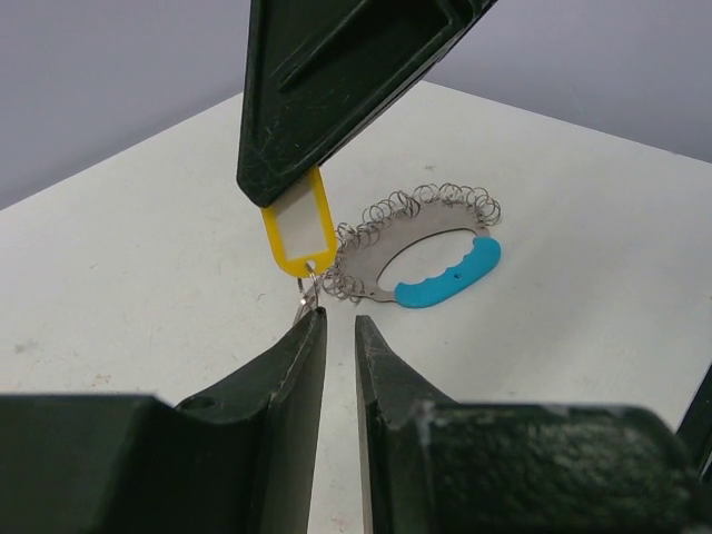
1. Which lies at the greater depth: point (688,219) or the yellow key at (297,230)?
Point (688,219)
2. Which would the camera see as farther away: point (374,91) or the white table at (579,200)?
The white table at (579,200)
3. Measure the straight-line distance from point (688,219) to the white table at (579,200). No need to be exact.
0.10 m
